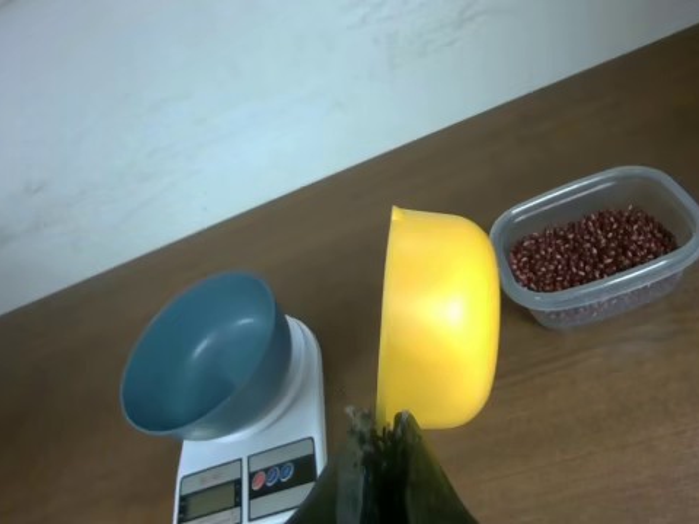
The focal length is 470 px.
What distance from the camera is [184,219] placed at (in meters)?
0.782

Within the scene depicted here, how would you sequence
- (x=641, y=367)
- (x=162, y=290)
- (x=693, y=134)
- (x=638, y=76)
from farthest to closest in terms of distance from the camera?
(x=162, y=290) → (x=638, y=76) → (x=693, y=134) → (x=641, y=367)

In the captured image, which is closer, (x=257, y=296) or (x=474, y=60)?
(x=257, y=296)

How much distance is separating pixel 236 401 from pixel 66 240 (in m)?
0.564

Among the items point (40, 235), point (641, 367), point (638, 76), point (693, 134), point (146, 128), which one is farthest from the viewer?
point (40, 235)

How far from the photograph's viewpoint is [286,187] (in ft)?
2.455

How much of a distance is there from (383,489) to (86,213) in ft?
2.649

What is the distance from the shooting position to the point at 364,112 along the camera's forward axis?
667mm

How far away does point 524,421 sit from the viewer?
37.2 cm

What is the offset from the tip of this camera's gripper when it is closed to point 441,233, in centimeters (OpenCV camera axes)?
(1.6, -4.2, 2.5)

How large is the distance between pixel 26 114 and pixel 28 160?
74 millimetres

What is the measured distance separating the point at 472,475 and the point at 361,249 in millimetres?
304

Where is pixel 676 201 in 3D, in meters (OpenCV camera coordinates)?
(0.263, -0.049, 0.358)

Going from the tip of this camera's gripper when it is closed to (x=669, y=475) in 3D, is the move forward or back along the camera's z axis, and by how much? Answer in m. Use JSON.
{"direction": "forward", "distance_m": 0.211}

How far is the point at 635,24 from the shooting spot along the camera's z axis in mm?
592

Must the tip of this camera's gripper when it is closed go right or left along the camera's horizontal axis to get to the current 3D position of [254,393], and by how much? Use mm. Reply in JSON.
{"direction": "left", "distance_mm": 87}

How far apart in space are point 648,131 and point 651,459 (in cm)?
37.3

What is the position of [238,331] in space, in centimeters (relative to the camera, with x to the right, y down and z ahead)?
(-11.9, 7.5, 52.3)

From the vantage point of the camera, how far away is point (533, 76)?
25.15 inches

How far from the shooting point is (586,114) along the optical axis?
57.6cm

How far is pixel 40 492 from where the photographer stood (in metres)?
0.563

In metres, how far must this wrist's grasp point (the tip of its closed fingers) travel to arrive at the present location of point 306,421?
0.365

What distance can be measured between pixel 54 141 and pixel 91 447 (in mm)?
408

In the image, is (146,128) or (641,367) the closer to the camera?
(641,367)

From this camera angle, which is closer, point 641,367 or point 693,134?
point 641,367

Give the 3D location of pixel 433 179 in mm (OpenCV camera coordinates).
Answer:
(112, -109, 623)

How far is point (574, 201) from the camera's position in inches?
16.32
